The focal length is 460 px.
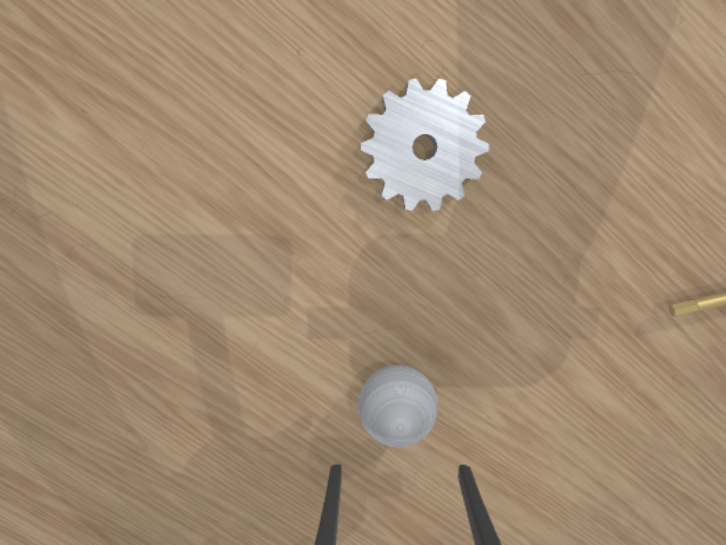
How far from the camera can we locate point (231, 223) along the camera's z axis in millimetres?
205

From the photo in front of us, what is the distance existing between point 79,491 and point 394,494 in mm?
165

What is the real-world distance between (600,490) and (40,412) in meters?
0.288

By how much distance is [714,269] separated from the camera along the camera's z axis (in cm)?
20.8

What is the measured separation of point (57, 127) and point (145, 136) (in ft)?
0.119

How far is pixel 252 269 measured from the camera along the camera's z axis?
21.0cm

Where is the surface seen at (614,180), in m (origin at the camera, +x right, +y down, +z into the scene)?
(0.108, -0.039, 0.199)

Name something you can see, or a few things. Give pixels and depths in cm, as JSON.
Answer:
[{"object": "gear", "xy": [447, 144], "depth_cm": 18.4}, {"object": "ball", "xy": [397, 405], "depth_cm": 18.9}]

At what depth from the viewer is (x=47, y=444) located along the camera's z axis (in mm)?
233

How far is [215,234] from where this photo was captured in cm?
20.6

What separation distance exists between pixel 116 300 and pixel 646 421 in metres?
0.263

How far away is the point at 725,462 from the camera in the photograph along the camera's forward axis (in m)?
0.233

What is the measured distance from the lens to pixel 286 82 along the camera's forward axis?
0.190 meters

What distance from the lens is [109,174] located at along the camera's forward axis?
20.0cm

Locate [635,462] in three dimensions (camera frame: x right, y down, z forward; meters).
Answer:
(0.141, 0.098, 0.234)
